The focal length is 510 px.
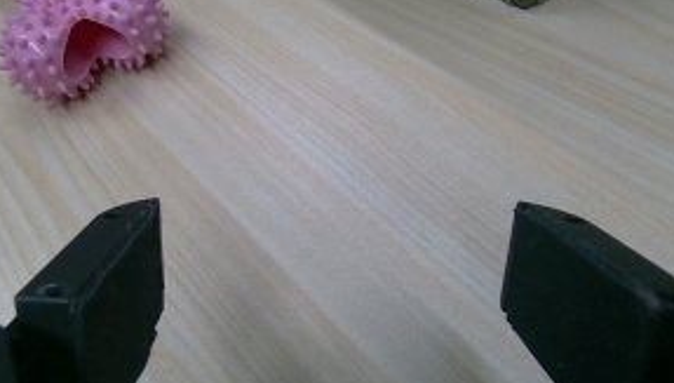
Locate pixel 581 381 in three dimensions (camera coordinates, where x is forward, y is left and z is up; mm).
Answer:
(80, -36, -28)

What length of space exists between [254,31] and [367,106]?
0.06 m

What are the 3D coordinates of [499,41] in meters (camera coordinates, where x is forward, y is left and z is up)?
(0.180, -0.054, 0.051)

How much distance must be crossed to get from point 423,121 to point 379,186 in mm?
28

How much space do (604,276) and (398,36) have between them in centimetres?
12.9

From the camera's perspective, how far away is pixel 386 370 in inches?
4.83

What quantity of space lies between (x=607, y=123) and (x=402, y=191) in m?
0.07

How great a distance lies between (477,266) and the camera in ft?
0.45

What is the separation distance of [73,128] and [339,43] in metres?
0.10

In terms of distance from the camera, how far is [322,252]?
0.458 ft

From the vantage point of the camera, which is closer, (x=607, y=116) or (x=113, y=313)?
(x=113, y=313)

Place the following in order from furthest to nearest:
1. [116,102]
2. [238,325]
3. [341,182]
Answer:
[116,102], [341,182], [238,325]

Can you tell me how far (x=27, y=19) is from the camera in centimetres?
15.4

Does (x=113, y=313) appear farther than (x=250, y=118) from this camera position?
No

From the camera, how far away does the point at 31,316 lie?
0.06 metres

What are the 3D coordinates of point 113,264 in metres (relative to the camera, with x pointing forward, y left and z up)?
(0.070, 0.032, -0.011)

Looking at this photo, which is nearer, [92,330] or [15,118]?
[92,330]

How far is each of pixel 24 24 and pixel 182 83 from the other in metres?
0.05

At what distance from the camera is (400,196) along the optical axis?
14.8 cm

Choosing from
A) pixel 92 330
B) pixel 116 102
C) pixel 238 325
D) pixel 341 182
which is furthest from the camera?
pixel 116 102

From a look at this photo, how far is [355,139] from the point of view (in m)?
0.16

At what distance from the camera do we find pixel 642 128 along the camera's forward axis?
0.518 feet

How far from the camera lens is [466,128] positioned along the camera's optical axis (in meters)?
0.16
